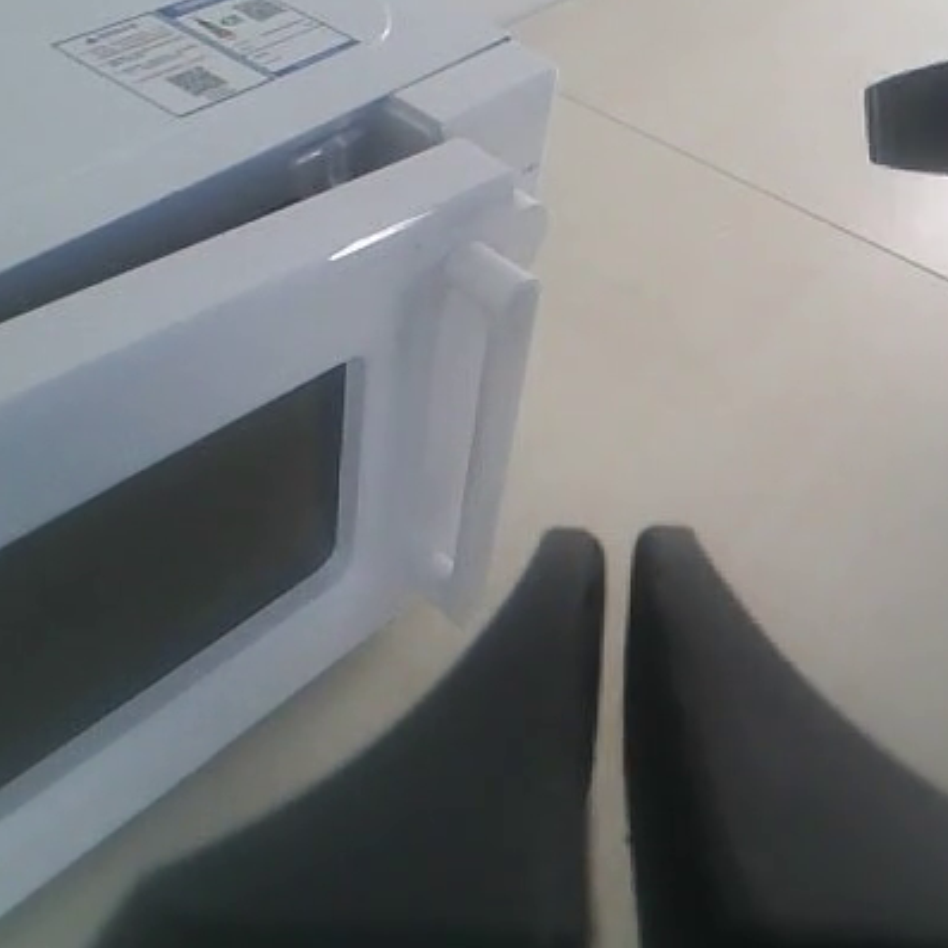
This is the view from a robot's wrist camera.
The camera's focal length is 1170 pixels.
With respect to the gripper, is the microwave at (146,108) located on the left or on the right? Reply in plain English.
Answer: Should be left.
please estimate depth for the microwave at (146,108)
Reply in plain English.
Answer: Roughly 38.9 cm from the viewpoint.
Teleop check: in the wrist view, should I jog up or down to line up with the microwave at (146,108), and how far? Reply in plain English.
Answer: 0.7 cm up in the tool frame.
